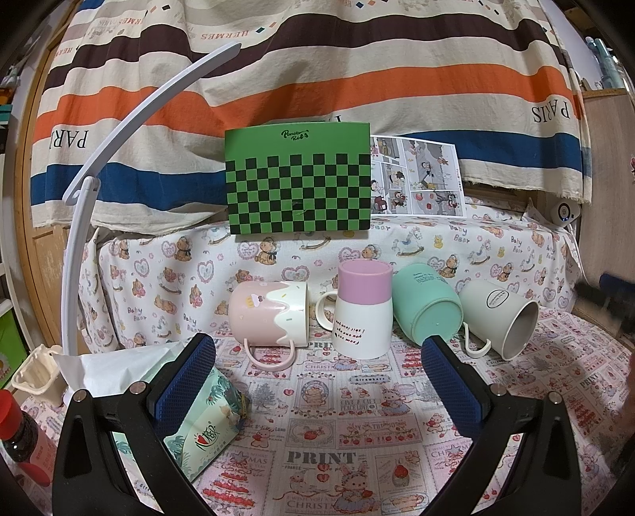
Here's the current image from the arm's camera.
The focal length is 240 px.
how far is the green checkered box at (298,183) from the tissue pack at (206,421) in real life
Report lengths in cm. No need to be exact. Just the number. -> 26
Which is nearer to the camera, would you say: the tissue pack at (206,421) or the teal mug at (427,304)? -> tissue pack
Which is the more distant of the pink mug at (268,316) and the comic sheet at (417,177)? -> comic sheet
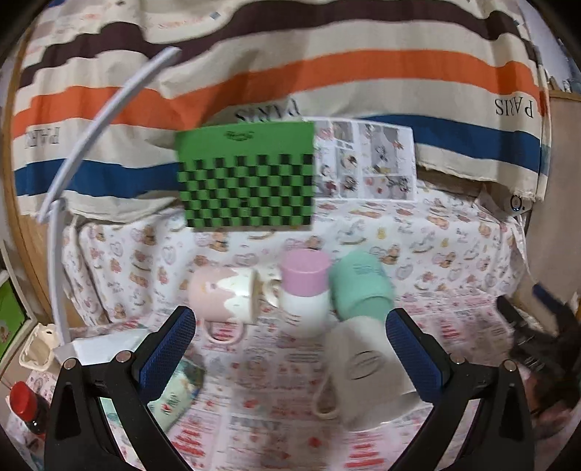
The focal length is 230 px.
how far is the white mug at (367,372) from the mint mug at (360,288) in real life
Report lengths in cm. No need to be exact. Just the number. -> 13
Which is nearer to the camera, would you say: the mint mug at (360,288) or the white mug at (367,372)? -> white mug
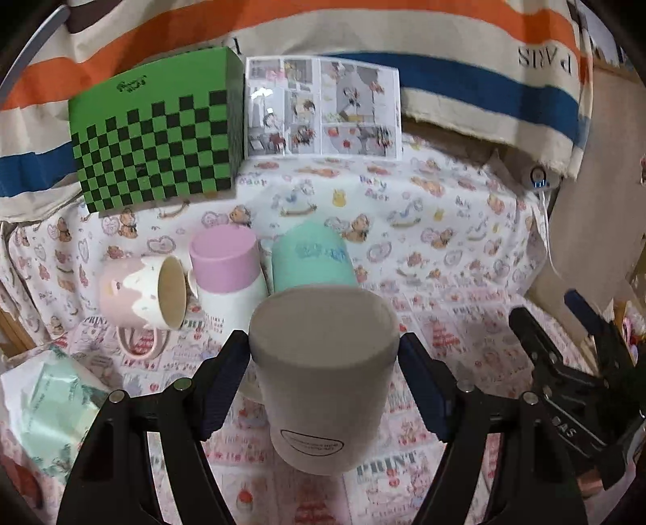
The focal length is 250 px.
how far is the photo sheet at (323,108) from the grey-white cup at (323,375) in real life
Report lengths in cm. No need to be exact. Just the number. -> 33
